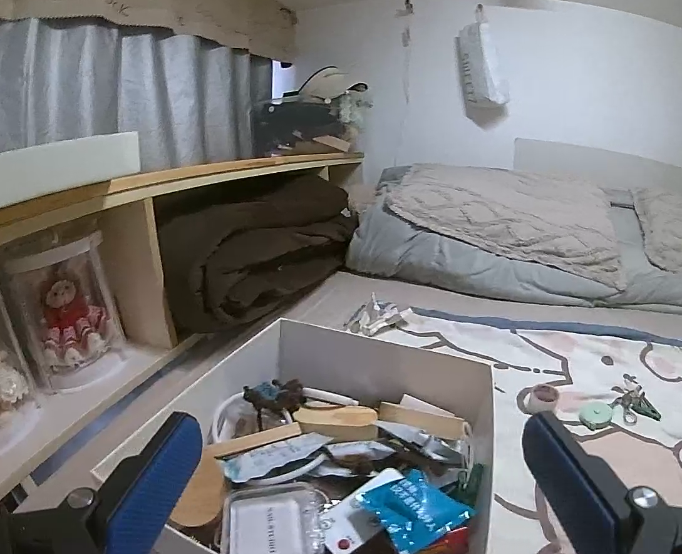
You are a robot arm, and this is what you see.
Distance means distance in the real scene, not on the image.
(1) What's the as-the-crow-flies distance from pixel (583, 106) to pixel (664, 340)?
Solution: approx 89 cm
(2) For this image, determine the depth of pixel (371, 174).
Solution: Roughly 143 cm.
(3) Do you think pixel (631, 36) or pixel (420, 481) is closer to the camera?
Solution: Pixel (420, 481), by the look of it.
